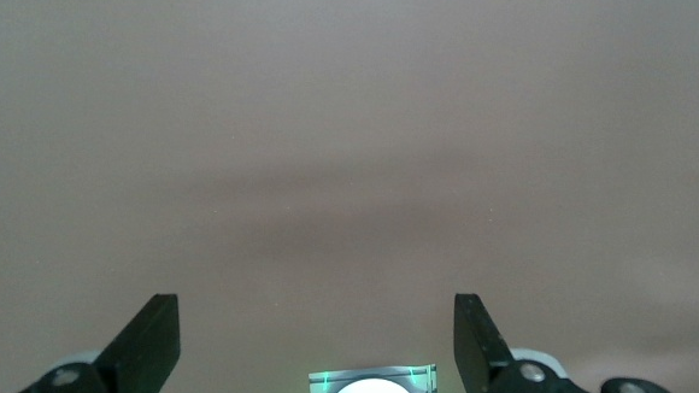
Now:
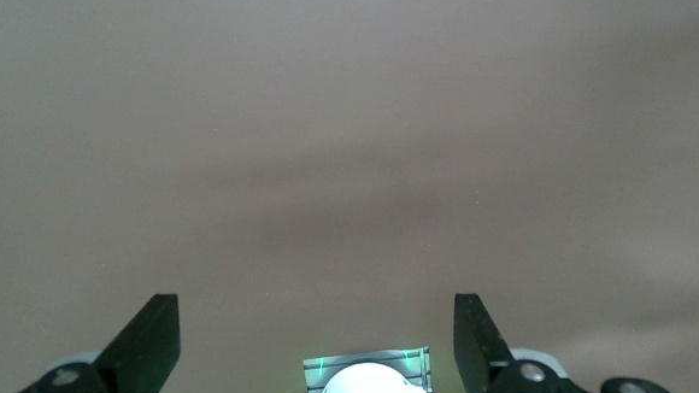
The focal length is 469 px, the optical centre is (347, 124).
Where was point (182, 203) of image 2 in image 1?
[194, 209]
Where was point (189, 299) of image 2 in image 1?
[191, 305]
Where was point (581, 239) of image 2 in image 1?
[591, 260]
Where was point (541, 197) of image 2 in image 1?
[553, 216]
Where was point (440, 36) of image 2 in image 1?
[460, 53]
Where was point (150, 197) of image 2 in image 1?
[161, 202]
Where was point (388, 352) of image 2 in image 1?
[394, 368]
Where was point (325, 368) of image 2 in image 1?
[330, 382]
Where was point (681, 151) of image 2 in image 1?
[693, 176]
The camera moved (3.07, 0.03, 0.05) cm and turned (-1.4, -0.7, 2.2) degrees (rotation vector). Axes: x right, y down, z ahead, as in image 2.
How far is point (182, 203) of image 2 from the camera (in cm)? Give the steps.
In image 1: (194, 209)
Lens distortion: small
With the camera's turn undone = (194, 209) rotated by (1.4, 0.7, -2.2) degrees = (204, 203)
Shift in x = 204 - 182 = 22 px
Pixels from centre = 204 - 347 = -143 px
Depth = (focal length × move right - pixels from centre × move ahead) / shift = (469 × 3.07 - (-143) × 0.05) / 22 = (1439.83 - (-7.15)) / 22 = 1446.98 / 22 = 65.8 cm
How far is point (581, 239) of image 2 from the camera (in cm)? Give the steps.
In image 1: (591, 260)
Lens distortion: small
With the camera's turn undone = (591, 260) rotated by (1.4, 0.7, -2.2) degrees = (602, 239)
Shift in x = 602 - 581 = 21 px
Pixels from centre = 602 - 347 = 255 px
Depth = (focal length × move right - pixels from centre × move ahead) / shift = (469 × 3.07 - 255 × 0.05) / 21 = (1439.83 - 12.75) / 21 = 1427.08 / 21 = 68.0 cm
